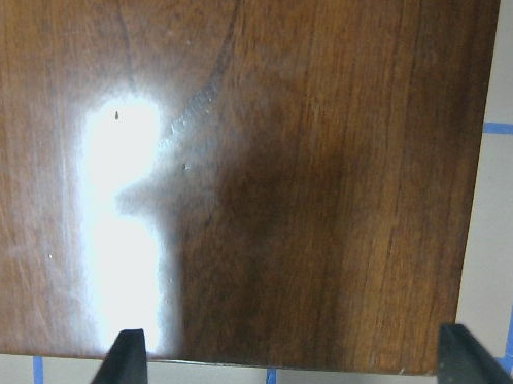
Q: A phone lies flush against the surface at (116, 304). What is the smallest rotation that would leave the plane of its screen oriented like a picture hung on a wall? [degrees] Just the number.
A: 90
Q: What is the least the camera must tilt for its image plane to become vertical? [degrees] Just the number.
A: 75
